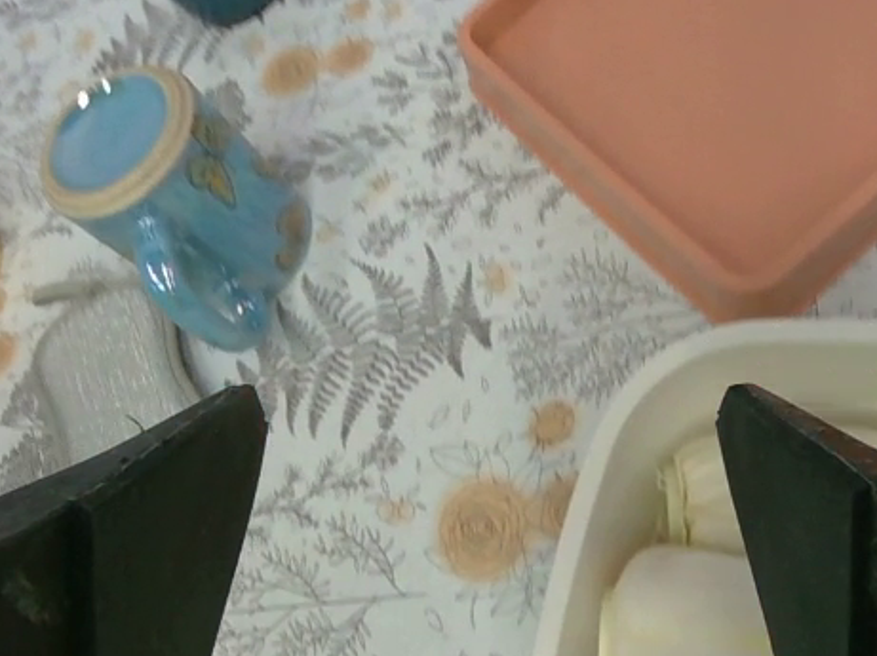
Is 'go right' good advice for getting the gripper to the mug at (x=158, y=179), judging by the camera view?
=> no
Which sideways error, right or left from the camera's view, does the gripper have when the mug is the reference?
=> right
